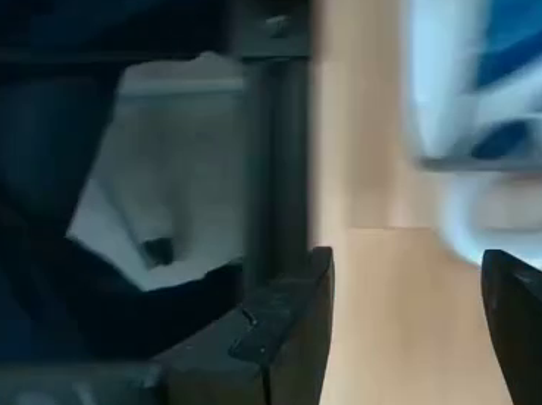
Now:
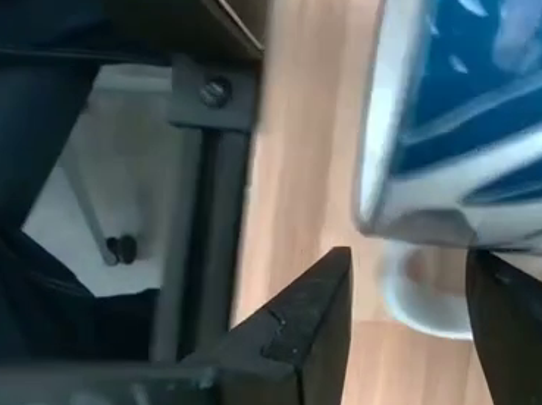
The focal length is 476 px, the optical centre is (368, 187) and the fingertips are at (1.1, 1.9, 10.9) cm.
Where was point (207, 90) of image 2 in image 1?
[269, 20]
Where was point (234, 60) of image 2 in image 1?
out of view
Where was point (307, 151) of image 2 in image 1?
[371, 75]
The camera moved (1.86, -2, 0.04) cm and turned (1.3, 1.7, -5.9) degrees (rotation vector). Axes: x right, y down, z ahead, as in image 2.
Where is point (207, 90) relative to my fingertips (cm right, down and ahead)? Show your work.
In image 1: (269, 20)
Lens distortion: small
With the camera's turn undone = (269, 20) rotated by (-1.3, -1.7, 5.9) degrees = (272, 21)
Disparity in y = 21 - 90 = -69 px
Pixels from centre = 21 - 187 = -166 px
Depth = (focal length * move down - pixels from centre * move ahead) / disparity = (476 * (-2) - (-166) * 0.04) / (-69) = (-952 - (-6.64)) / (-69) = -945.36 / (-69) = 13.7 cm
Right of the camera = (x - centre x) * depth / focal length = (207 - 368) * 13.7 / 476 = -4.6 cm
Down from the camera = (y - centre y) * depth / focal length = (90 - 187) * 13.7 / 476 = -2.8 cm
Offset = (right, down, depth) - fingertips = (-4.6, -2.8, 13.7) - (1.1, 1.9, 10.9) = (-5.7, -4.7, 2.8) cm
If I closed now, would that point be between the fingertips? no
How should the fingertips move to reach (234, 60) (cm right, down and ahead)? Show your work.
In image 1: out of view, so can't triangulate
Estimated depth ≈ 13.6 cm
Right of the camera = (x - centre x) * depth / focal length = (234 - 368) * 13.6 / 476 = -3.8 cm
Down from the camera = (y - centre y) * depth / focal length = (60 - 187) * 13.6 / 476 = -3.6 cm
Offset = (right, down, depth) - fingertips = (-3.8, -3.6, 13.6) - (1.1, 1.9, 10.9) = (-4.9, -5.5, 2.7) cm
If I closed now, would that point be between the fingertips? no
